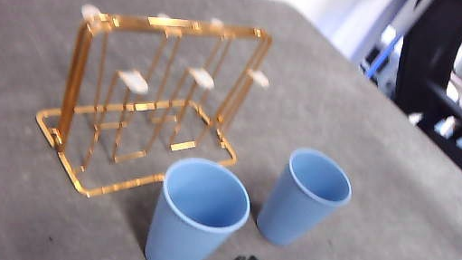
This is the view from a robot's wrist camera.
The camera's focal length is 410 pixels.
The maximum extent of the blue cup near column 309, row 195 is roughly 12.2 cm.
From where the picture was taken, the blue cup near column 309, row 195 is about 44.9 cm away.
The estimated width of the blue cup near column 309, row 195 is 6.8 cm.
